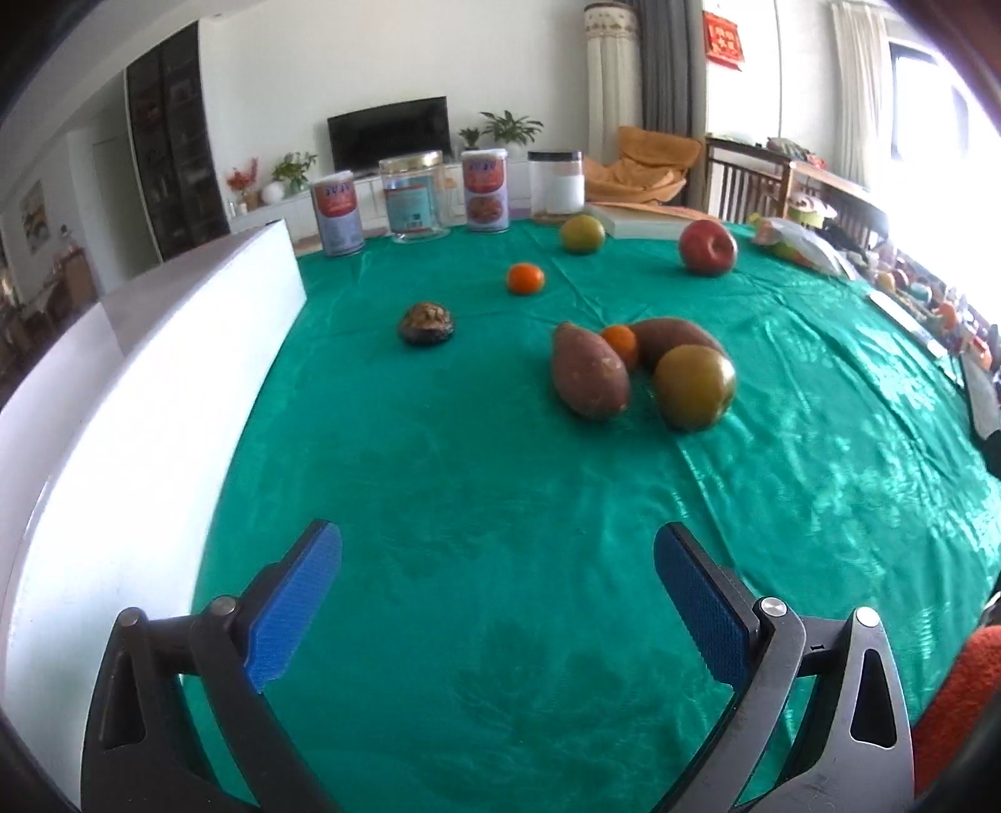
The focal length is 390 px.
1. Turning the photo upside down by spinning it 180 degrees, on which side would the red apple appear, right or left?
left
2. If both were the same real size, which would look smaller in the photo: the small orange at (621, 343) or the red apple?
the red apple
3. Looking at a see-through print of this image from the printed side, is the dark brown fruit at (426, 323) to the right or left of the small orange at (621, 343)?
left
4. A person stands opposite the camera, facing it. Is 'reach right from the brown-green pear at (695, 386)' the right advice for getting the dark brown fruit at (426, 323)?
yes
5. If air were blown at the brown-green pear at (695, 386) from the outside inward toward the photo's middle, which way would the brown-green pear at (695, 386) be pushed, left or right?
left
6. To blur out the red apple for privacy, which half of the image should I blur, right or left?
right
